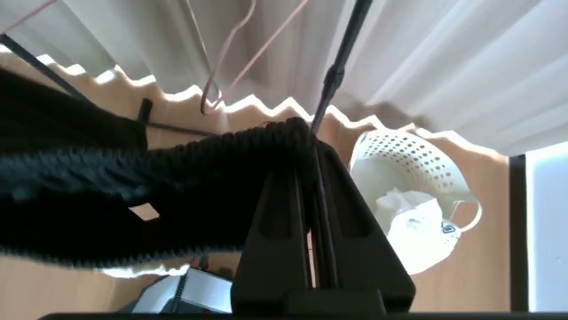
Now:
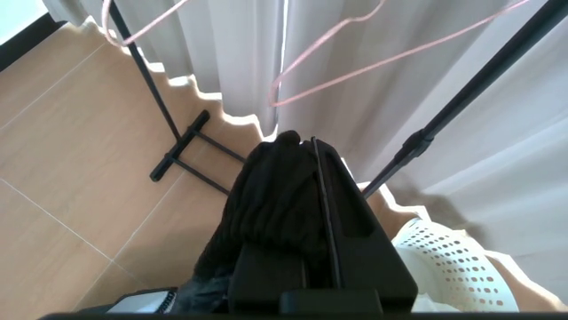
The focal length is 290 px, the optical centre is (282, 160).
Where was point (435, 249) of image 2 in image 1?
[391, 150]
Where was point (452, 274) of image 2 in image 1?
[410, 165]
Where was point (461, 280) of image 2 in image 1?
[418, 167]
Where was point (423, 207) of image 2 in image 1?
[374, 116]
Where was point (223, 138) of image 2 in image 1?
[173, 118]
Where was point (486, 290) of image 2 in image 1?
[437, 168]
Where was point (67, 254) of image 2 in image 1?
[76, 276]
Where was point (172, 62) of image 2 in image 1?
[90, 61]
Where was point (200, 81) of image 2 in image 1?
[127, 70]
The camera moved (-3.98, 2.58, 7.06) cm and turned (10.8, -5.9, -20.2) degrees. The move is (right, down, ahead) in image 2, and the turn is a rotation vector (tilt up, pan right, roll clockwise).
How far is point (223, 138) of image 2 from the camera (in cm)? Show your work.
Same point in image 1: (173, 118)
Lens distortion: small
Without the rotation = (173, 118) rotated by (-10.8, 5.9, 20.2) degrees = (218, 144)
Disparity in y = 144 - 138 = 6 px, too small to triangulate
Depth ≈ 137.4 cm
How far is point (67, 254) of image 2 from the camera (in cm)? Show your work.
Same point in image 1: (76, 276)
Lens distortion: small
Without the rotation = (76, 276) rotated by (-10.8, 5.9, 20.2) degrees = (70, 256)
Disparity in x = 70 - 67 = 3 px, too small to triangulate
Depth ≈ 112.2 cm
